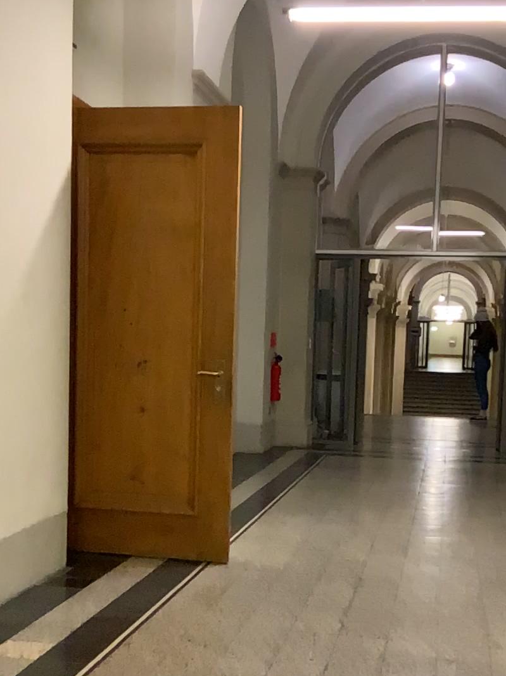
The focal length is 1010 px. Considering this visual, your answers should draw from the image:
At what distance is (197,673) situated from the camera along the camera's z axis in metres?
3.47

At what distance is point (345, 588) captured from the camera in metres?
4.69

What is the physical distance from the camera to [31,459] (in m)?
4.70

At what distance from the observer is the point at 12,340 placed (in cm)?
447

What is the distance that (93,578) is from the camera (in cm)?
470

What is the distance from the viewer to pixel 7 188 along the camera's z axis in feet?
14.4

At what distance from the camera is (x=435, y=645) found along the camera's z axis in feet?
12.6

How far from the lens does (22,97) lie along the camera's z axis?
4.55m
